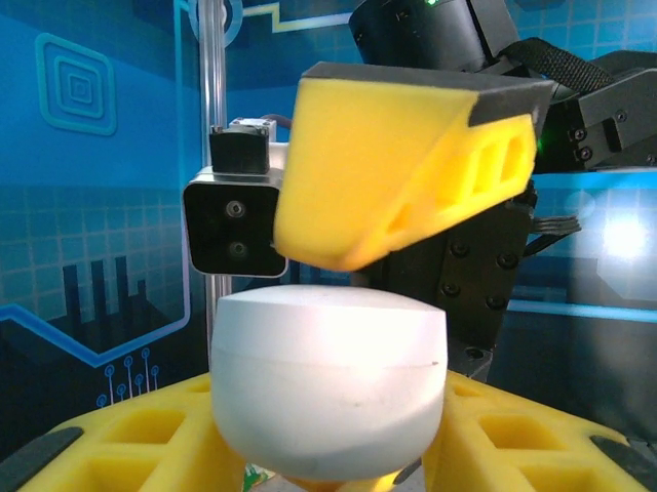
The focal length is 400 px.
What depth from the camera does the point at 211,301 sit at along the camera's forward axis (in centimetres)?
82.3

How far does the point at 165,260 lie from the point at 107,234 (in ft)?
0.434

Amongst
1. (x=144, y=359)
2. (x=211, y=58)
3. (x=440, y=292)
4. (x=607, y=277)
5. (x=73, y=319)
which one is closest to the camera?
(x=440, y=292)

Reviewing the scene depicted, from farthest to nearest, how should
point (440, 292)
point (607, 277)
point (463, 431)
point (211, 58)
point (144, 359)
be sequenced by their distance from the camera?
point (211, 58)
point (144, 359)
point (607, 277)
point (440, 292)
point (463, 431)

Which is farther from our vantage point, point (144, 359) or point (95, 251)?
point (144, 359)

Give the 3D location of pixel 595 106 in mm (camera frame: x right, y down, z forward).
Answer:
(121, -63, 179)

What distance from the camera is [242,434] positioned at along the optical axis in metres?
0.057

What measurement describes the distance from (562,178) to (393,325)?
2.251ft

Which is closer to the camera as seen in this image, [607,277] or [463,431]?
[463,431]

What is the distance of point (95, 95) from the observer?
1.844 ft

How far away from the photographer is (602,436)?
0.061 metres

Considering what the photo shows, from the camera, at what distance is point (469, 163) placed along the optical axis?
72 millimetres

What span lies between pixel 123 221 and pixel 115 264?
68mm

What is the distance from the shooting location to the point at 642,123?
0.182m

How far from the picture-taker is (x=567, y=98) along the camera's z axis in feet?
0.620

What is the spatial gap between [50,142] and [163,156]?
0.661 feet

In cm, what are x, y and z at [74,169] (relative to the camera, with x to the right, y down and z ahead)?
(-34.5, -10.3, 53.7)

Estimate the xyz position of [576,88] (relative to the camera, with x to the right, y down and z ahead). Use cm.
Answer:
(11.8, -7.5, 18.9)

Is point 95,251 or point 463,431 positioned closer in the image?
point 463,431

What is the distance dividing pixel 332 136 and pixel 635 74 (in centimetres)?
18.9

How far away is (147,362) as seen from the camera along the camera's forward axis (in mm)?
678

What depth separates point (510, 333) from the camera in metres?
0.677

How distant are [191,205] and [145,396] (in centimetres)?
9.8
